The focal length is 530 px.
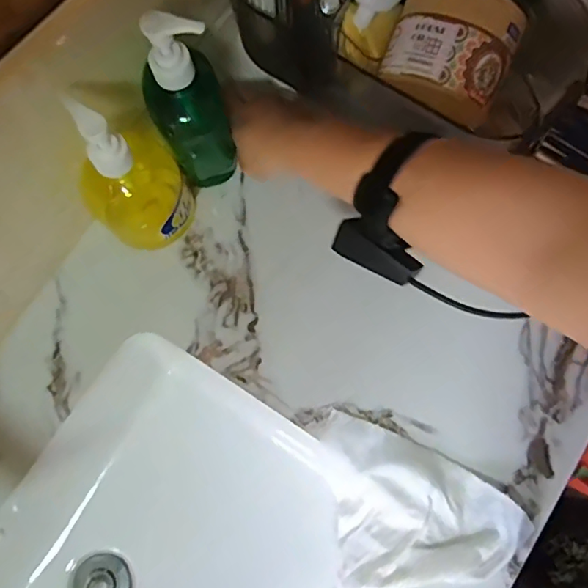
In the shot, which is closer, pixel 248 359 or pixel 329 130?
pixel 329 130

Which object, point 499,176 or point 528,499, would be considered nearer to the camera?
point 499,176

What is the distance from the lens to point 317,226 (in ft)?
1.693

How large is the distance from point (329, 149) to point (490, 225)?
0.152m

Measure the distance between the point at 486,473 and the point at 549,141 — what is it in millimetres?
298

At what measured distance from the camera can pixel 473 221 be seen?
1.043ft

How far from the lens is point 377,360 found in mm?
494

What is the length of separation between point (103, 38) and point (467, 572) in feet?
1.738

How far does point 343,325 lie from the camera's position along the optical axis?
0.504 metres

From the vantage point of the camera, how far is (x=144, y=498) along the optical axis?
59.0 cm

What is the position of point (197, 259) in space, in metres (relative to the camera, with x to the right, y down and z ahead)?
(-0.093, -0.033, 0.513)

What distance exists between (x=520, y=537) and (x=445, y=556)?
2.58 inches

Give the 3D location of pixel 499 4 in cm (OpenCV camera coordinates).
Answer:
(15.0, -21.1, 38.7)

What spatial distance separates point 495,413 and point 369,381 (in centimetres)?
11.8

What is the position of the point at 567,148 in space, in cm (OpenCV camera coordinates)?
(24.2, -12.9, 46.9)

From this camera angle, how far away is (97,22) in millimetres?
414

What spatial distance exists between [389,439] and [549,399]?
0.511ft

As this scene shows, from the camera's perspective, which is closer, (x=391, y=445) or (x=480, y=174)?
(x=480, y=174)

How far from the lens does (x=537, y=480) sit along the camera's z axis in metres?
0.468

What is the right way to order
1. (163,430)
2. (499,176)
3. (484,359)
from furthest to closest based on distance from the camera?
1. (163,430)
2. (484,359)
3. (499,176)

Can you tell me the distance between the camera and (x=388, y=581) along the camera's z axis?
45.5 centimetres

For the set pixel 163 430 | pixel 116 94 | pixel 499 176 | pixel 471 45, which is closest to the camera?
pixel 499 176

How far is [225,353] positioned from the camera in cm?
49.3
